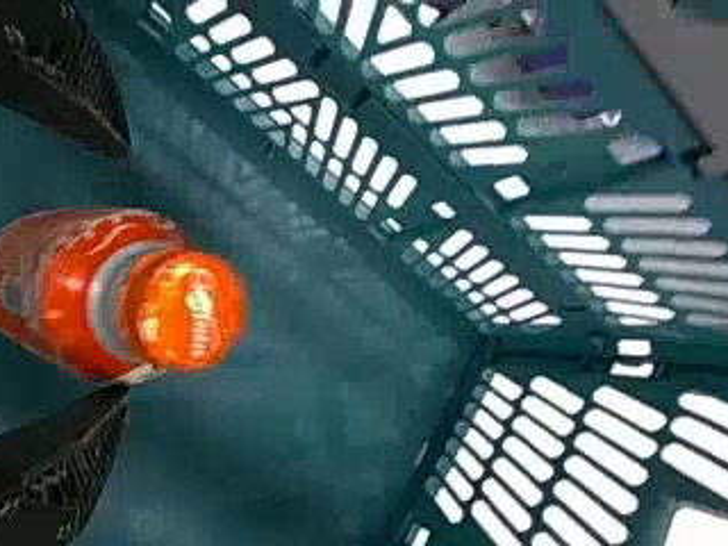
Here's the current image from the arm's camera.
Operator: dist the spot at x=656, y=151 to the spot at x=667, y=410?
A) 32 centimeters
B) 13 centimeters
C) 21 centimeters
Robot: B) 13 centimeters
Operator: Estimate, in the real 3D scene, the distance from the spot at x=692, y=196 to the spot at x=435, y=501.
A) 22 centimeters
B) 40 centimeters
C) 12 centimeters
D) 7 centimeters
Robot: A) 22 centimeters
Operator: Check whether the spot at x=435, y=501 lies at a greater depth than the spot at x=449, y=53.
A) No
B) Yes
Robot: B) Yes
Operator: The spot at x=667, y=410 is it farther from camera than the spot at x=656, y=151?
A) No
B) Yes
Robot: B) Yes
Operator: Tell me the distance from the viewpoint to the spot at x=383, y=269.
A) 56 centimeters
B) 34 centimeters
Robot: B) 34 centimeters
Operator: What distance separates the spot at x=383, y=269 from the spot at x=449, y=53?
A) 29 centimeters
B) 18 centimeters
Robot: B) 18 centimeters
